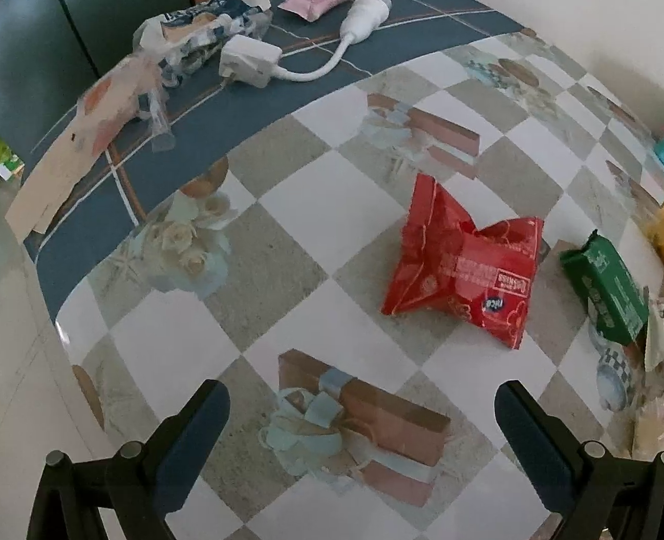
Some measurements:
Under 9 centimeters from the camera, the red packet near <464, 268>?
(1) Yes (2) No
(2)
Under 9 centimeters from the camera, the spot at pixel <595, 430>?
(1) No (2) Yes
(1)
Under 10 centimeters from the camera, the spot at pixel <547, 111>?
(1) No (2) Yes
(1)
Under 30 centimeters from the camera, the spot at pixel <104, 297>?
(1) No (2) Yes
(2)
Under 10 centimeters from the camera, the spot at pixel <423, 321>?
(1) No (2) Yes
(1)
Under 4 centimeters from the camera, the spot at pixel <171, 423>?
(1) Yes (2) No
(2)
